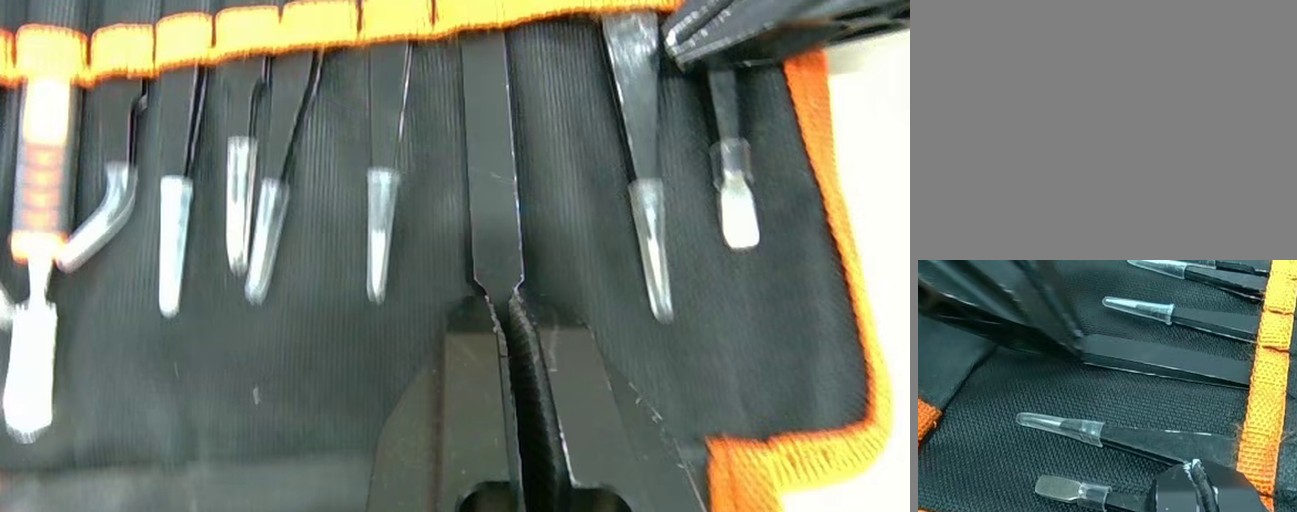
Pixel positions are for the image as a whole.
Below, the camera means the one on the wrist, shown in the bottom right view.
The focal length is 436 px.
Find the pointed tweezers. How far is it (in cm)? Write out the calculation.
Location: (1095, 433)
Opposite edges: (1050, 433), (1233, 455)
Size in pixels = √((1233 − 1050)² + (455 − 433)²) = 184 px
Real size ≈ 5.0 cm
Distance from the camera = focal length × real size ÷ size in pixels = 436 × 5.0 ÷ 184 = 11.8 cm
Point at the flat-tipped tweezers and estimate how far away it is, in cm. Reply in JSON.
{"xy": [1075, 490], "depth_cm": 11.0}
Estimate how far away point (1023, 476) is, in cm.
11.5
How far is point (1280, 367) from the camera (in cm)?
12.4
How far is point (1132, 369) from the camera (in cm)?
12.6
